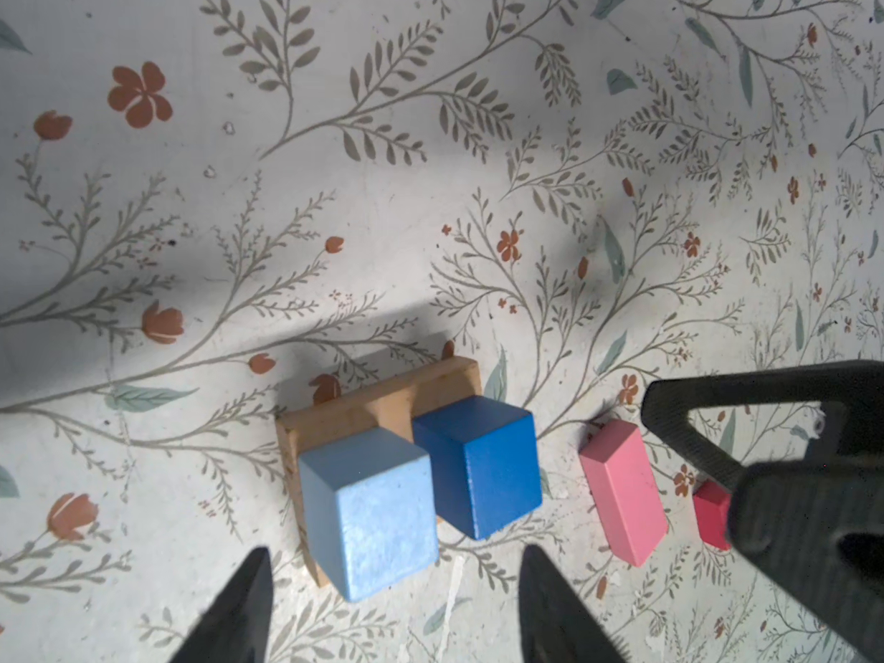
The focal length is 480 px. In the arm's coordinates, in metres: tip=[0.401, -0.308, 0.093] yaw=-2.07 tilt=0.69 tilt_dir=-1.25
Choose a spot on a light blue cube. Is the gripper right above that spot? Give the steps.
Light blue cube: pixel (369, 512)
Where the gripper would land: (315, 506)
Gap right in the picture ≈ 0.012 m
Gap up in the picture ≈ 0.000 m
Picture right, in the arm's axes = (cos(yaw), sin(yaw)) = (cos(-2.07), sin(-2.07)) = (-0.479, -0.878)
Picture up, in the arm's axes = (-sin(yaw), cos(yaw)) = (0.878, -0.479)
Move = gap right × picture right + gap up × picture up = 0.012 × (-0.479, -0.878) + 0.000 × (0.878, -0.479) = (-0.006, -0.011) m
New position = tip + move = (0.401, -0.308) + (-0.006, -0.011) = (0.395, -0.319) m
Length of the move = √((-0.006)² + (-0.011)²) = 0.013 m
Lined up (within 0.02 m)? 0.013 < 0.02, so yes
